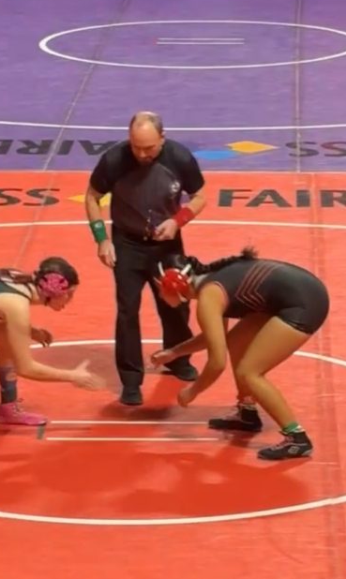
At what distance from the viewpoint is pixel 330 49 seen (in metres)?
20.4

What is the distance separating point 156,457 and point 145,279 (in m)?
1.28

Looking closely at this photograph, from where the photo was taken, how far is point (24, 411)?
1039 cm

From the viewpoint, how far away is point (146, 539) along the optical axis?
8762 millimetres

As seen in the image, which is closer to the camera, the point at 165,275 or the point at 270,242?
the point at 165,275

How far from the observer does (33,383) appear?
10996mm

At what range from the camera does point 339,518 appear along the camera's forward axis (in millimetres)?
8982

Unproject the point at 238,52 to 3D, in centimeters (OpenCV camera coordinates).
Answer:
(74, -266, 2030)

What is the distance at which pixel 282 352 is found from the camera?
9506 mm

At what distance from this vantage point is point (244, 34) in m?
21.3

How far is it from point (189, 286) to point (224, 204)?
16.6 ft

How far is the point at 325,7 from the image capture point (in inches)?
898

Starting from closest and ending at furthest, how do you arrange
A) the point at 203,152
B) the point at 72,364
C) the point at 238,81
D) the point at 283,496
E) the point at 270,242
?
the point at 283,496 → the point at 72,364 → the point at 270,242 → the point at 203,152 → the point at 238,81

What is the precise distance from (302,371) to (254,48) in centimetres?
1006

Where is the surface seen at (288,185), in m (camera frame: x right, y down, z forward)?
(0.96, -0.86, 15.07)

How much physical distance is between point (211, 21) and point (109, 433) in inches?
496

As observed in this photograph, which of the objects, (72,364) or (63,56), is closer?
(72,364)

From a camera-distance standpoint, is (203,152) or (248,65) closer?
(203,152)

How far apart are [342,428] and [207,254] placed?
3203 millimetres

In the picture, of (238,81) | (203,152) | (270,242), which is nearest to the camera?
(270,242)

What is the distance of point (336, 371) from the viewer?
11.0 m

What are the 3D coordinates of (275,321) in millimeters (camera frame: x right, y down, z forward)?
(535, 170, 9475)

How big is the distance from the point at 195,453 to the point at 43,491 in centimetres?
94
